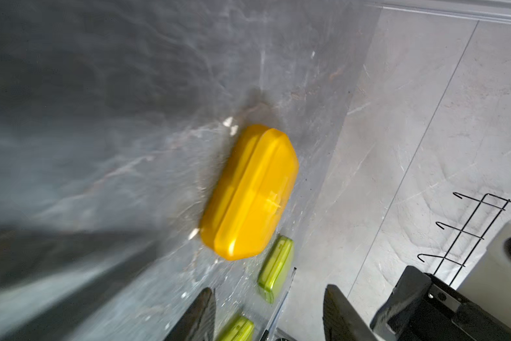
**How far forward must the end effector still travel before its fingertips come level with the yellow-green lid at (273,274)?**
Measured along the approach axis, the fingertips are short of the yellow-green lid at (273,274) by 12.8 cm.

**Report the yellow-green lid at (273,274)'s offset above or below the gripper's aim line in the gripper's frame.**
The gripper's vertical error to the yellow-green lid at (273,274), expressed in its own frame, is 13.4 cm down.

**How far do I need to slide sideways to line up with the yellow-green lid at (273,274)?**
In the left-right direction, the yellow-green lid at (273,274) is displaced from the claw by 0.5 cm right.

